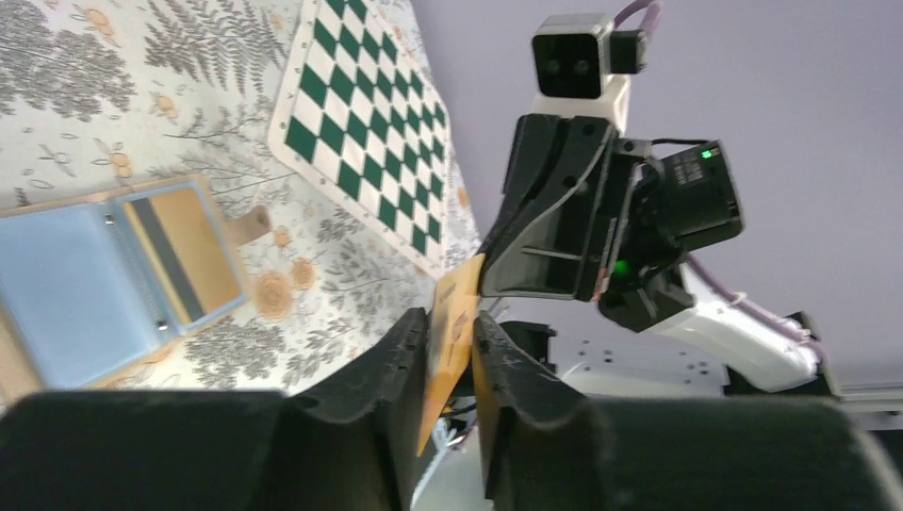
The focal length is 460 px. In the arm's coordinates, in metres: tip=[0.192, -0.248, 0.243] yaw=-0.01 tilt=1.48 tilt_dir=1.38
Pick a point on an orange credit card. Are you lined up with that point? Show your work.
Orange credit card: pixel (456, 300)
Going straight down, the gripper lands at: (68, 390)
Error right in the image ≈ 0.019 m
Error up in the image ≈ 0.014 m
Image right, in the arm's axes = (cos(yaw), sin(yaw)) = (cos(-0.01), sin(-0.01)) = (1.000, -0.010)
Image up, in the arm's axes = (-sin(yaw), cos(yaw)) = (0.010, 1.000)
Move = error right × image right + error up × image up = 0.019 × (1.000, -0.010) + 0.014 × (0.010, 1.000) = (0.019, 0.014) m
New position = tip + move = (0.192, -0.248) + (0.019, 0.014) = (0.211, -0.234) m
Length of the move = √(0.019² + 0.014²) = 0.024 m
Lined up (within 0.02 m)? 0.024 ≥ 0.02, so no
